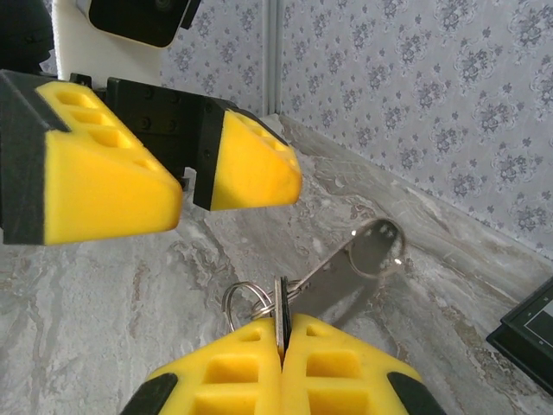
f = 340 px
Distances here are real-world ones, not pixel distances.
Kindly provide the distance between the spot at 21,238 and the spot at 235,374.
about 81 mm
What's the straight distance from the spot at 356,335 over to the spot at 435,180?
about 383 mm
Which of the spot at 435,180 and the spot at 356,335 is at the front, depth-wise?
the spot at 356,335
